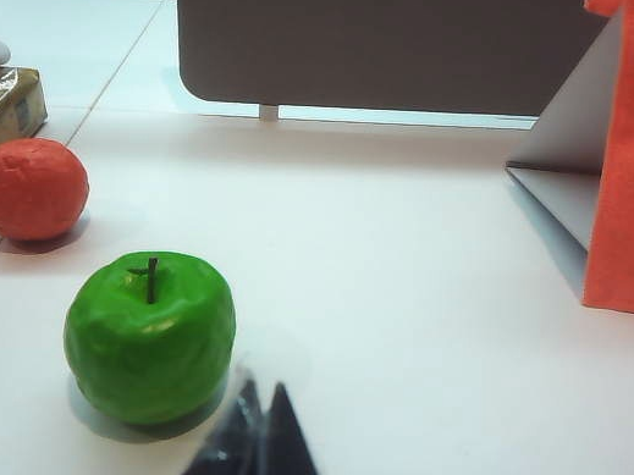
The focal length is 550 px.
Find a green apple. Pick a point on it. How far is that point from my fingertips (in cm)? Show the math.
Where the fingertips would meet: pixel (261, 405), depth ≈ 9.5 cm
Green apple: pixel (148, 337), depth ≈ 24.0 cm
Ahead = object depth − fingertip depth = 24.0 − 9.5 = 14.5 cm
Right of the fingertips ≈ -6.3 cm
Down from the fingertips ≈ 2.9 cm
Total distance = √(ahead² + right² + down²) = √(14.5² + (-6.3)² + 2.9²) = 16.1 cm
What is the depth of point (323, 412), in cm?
28.9
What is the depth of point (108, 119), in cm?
61.5
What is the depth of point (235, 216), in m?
0.46
